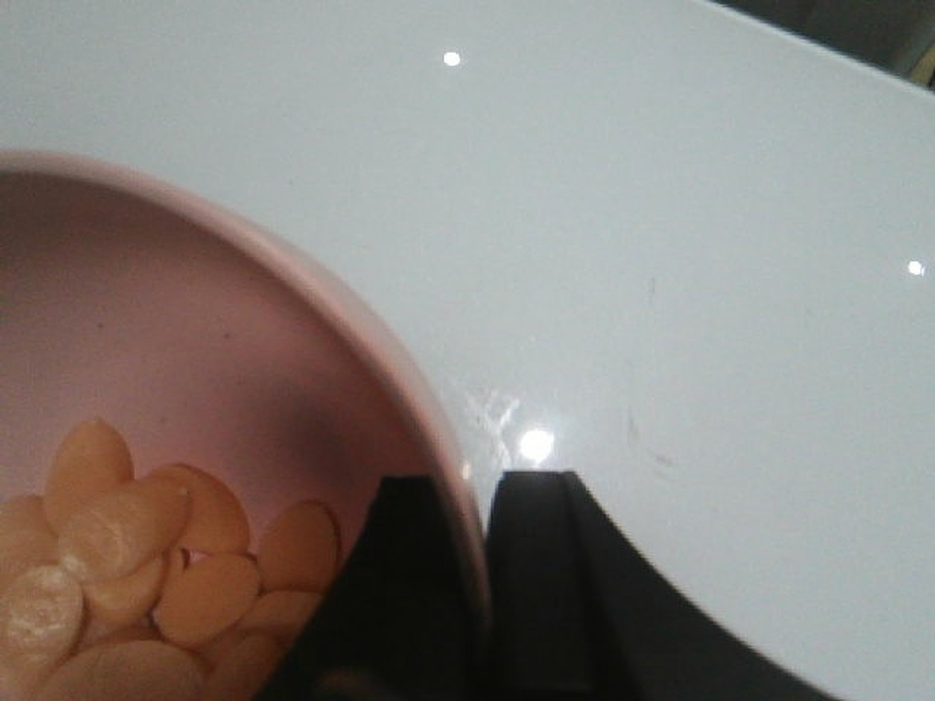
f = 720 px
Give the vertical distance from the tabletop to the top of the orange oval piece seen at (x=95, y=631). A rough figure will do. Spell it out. six inches
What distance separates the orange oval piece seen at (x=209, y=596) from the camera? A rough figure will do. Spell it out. six inches
